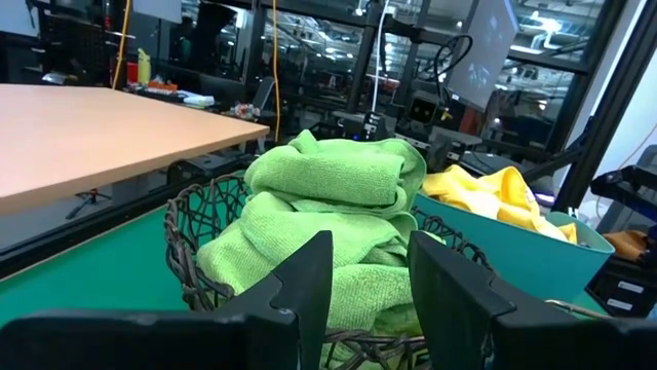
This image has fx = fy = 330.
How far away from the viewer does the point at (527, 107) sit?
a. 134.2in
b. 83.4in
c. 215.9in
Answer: a
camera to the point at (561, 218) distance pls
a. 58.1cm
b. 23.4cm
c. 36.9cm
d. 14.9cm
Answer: a
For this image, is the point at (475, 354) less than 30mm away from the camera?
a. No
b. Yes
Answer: a
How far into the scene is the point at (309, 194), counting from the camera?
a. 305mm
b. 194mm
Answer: a
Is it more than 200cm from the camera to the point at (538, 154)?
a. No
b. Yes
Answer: b
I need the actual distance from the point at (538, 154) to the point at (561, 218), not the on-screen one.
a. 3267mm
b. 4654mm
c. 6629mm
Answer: a
